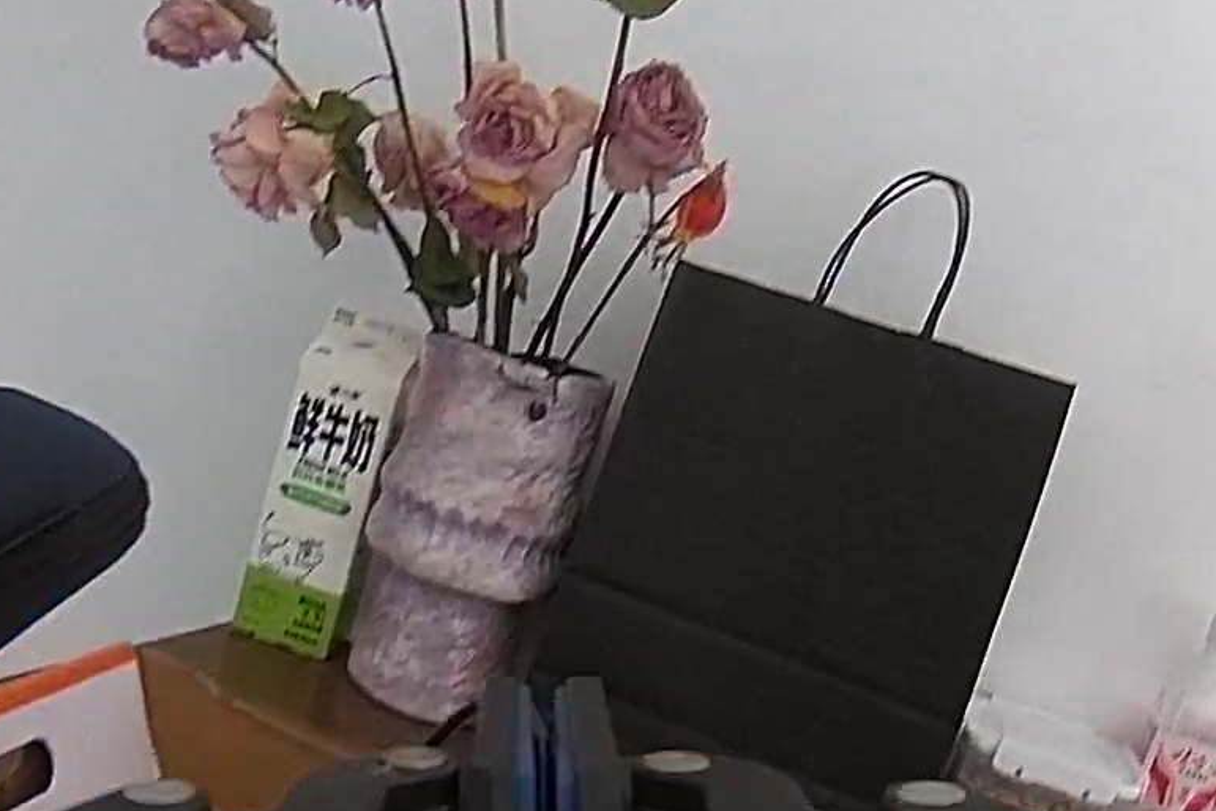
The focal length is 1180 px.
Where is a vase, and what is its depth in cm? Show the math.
Location: (478, 488)
Endpoints: (375, 505), (558, 562)
Apparent span = √((558 - 375)² + (562 - 505)²) = 192 px
True span ≈ 12.4 cm
Depth = focal length × true span / apparent span = 1180 × 12.4 / 192 = 76.2 cm
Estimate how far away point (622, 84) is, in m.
0.628
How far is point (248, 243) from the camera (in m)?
0.933
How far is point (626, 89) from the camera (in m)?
0.626
